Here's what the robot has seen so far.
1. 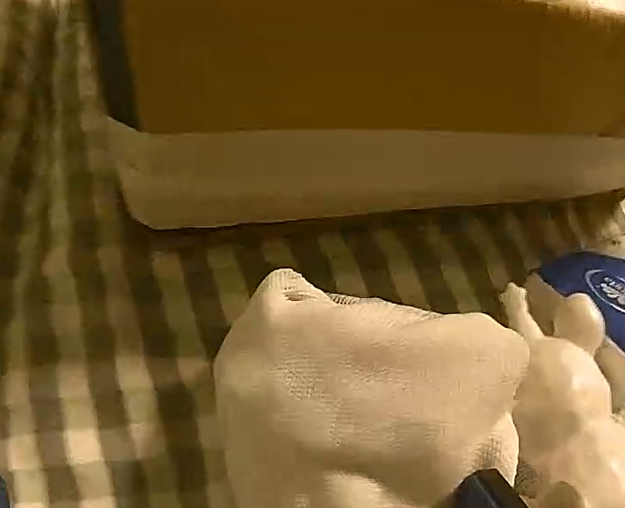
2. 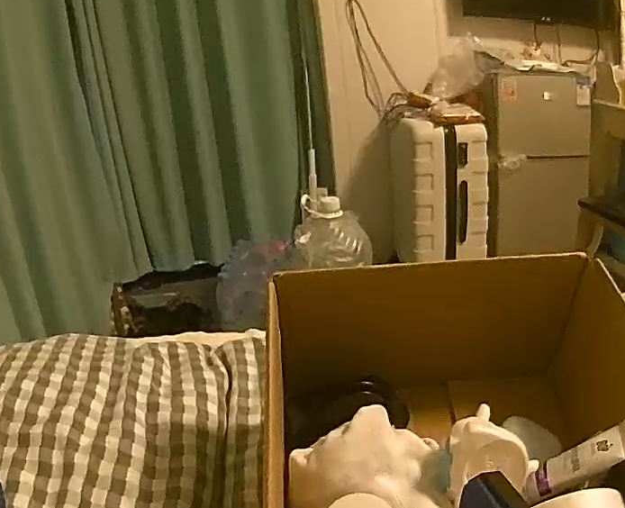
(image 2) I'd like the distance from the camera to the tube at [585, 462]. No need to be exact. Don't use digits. Twenty-seven centimetres.
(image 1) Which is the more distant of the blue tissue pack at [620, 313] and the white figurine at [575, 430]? The blue tissue pack.
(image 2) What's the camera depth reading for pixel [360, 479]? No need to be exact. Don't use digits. Twenty-eight centimetres.
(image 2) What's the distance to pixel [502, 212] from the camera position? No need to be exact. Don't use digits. One hundred ninety-two centimetres.
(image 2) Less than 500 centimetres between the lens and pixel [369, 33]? Yes.
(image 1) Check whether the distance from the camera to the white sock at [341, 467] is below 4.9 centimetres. No.
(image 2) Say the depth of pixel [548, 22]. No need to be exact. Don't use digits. Two hundred three centimetres.
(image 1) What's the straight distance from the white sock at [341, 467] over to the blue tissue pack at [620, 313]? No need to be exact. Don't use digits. Twelve centimetres.
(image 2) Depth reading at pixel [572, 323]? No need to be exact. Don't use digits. Thirty-six centimetres.
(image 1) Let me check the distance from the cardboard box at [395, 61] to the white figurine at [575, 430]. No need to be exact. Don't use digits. Ten centimetres.
